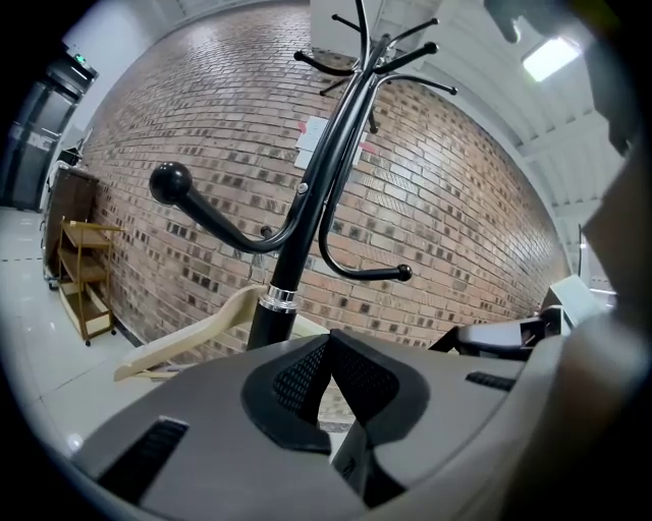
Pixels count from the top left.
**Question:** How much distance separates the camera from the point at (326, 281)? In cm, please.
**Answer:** 62.4 centimetres

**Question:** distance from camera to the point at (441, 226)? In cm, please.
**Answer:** 65.7 centimetres

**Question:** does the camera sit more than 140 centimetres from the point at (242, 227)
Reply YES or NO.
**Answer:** NO

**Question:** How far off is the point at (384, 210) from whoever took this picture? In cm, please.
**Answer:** 63.1 centimetres

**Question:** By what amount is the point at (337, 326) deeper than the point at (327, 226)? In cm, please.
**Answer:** 46.4 centimetres

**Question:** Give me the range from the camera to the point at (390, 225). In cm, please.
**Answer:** 63.6 centimetres

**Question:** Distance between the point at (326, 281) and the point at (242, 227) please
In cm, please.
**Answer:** 41.6 centimetres

